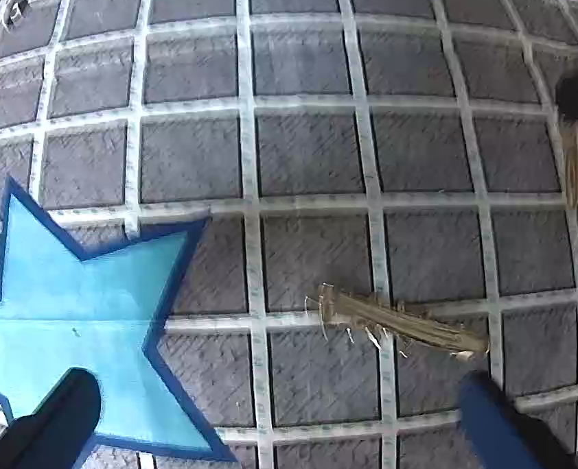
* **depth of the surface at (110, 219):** 14.1 cm.
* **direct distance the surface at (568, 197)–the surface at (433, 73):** 7.5 cm.
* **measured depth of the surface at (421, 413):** 13.1 cm.
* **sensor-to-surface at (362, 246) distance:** 14.1 cm.
